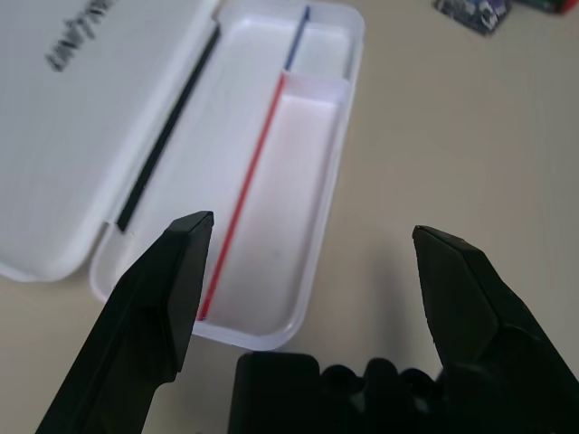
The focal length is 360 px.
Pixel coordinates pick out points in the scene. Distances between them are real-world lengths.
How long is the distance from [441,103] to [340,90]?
0.054m

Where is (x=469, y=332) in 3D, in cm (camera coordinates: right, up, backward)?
(4.4, -2.7, -8.6)

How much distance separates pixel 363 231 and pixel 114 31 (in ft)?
0.464

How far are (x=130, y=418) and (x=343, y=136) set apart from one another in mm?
137

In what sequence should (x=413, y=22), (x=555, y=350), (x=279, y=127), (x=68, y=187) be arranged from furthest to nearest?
(x=413, y=22) → (x=279, y=127) → (x=68, y=187) → (x=555, y=350)

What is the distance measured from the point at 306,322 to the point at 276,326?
1.2cm

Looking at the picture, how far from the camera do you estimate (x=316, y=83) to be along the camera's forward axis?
0.608ft

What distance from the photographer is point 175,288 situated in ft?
0.289

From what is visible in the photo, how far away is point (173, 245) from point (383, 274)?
0.284 feet

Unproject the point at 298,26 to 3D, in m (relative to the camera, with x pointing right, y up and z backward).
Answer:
(0.006, 0.113, -0.209)

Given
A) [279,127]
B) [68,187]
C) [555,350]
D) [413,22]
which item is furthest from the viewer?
[413,22]

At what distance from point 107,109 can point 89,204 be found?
0.042 m

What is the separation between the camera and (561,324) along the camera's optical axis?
137mm

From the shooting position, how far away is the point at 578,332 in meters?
0.135

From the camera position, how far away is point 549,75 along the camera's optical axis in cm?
19.5

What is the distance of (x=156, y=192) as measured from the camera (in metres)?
0.166

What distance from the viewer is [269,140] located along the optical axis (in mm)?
177

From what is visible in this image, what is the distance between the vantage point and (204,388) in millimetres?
131

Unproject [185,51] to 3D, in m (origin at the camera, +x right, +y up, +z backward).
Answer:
(-0.056, 0.090, -0.192)

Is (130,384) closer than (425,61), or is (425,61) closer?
(130,384)

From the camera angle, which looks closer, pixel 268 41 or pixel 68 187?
pixel 68 187

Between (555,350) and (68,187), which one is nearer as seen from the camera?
(555,350)

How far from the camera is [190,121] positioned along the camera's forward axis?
0.183m
